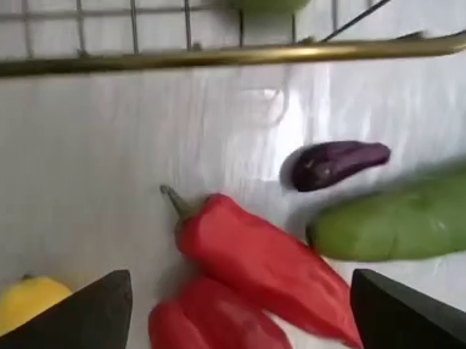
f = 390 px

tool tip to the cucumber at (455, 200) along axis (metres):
0.094
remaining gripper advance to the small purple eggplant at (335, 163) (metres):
0.109
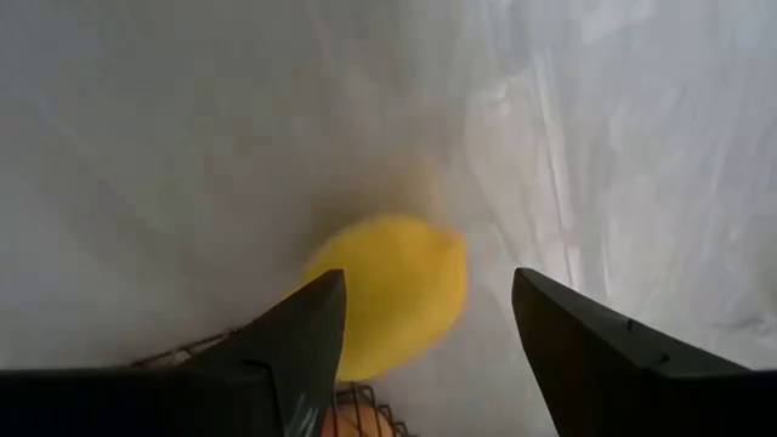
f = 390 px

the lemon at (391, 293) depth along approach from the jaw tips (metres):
0.015
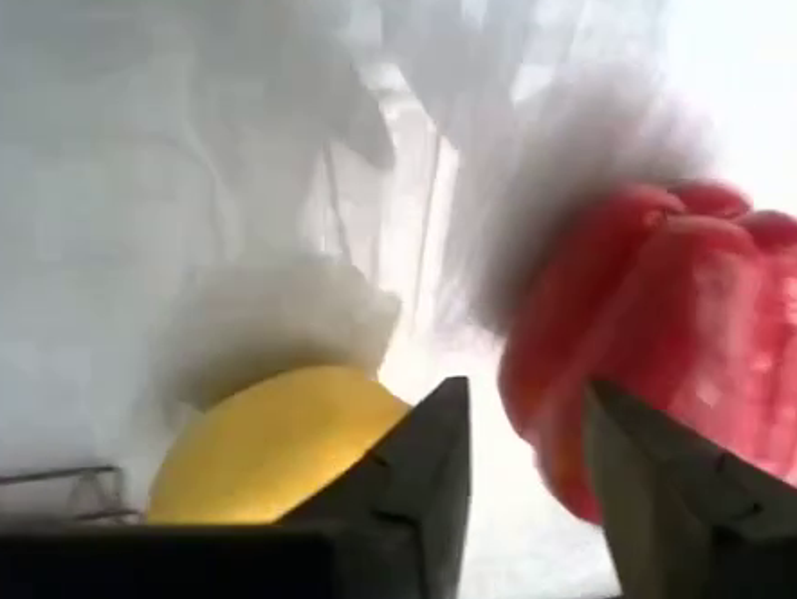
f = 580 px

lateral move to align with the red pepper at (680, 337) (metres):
right 0.035
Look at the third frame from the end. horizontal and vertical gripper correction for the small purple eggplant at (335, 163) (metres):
right 0.059, up 0.011
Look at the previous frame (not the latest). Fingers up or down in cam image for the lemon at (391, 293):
down
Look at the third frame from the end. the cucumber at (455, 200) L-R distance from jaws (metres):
right 0.118
